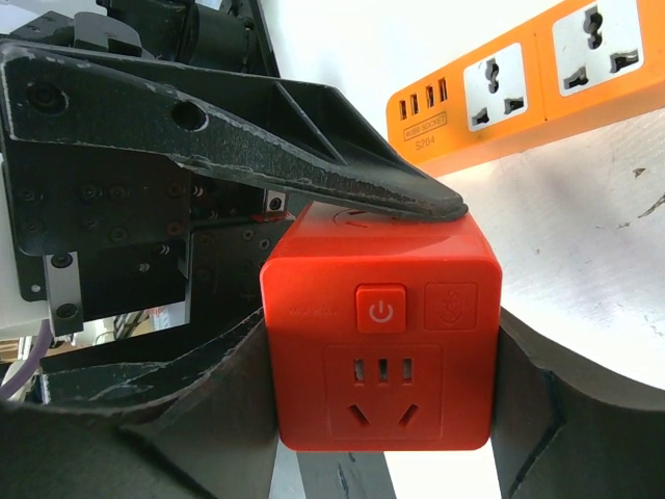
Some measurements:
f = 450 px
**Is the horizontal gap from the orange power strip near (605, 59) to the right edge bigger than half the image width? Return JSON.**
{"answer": "no"}

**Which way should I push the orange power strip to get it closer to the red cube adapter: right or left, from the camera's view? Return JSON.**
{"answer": "left"}

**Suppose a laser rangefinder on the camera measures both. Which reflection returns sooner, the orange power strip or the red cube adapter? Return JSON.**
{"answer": "the red cube adapter"}

